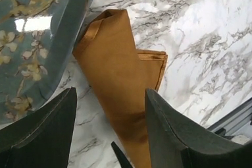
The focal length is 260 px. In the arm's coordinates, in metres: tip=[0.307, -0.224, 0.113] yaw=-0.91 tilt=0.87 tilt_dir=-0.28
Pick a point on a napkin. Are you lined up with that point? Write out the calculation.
Napkin: pixel (119, 65)
Going straight down, the gripper lands at: (34, 52)
Offset right in the picture ≈ 0.068 m
Offset up in the picture ≈ -0.024 m
Picture right, in the arm's axes = (cos(yaw), sin(yaw)) = (cos(-0.91), sin(-0.91)) = (0.614, -0.790)
Picture up, in the arm's axes = (-sin(yaw), cos(yaw)) = (0.790, 0.614)
Move = offset right × picture right + offset up × picture up = 0.068 × (0.614, -0.790) + (-0.024) × (0.790, 0.614) = (0.023, -0.068) m
New position = tip + move = (0.307, -0.224) + (0.023, -0.068) = (0.330, -0.292) m
Length of the move = √(0.023² + (-0.068)²) = 0.072 m
Lined up (within 0.02 m)? 0.072 ≥ 0.02, so no
